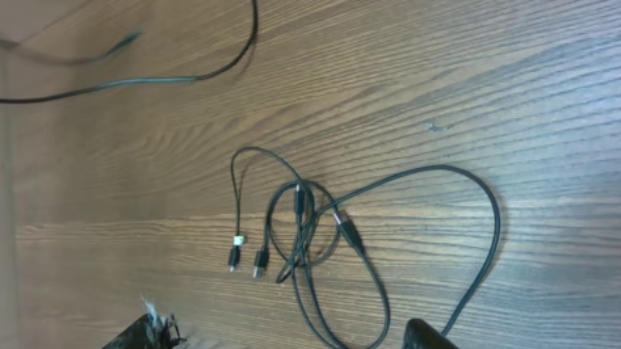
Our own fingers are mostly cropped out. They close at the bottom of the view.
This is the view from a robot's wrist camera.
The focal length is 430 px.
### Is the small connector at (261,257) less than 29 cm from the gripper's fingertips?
no

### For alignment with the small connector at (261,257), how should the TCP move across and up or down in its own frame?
3.8 cm left; 21.5 cm down

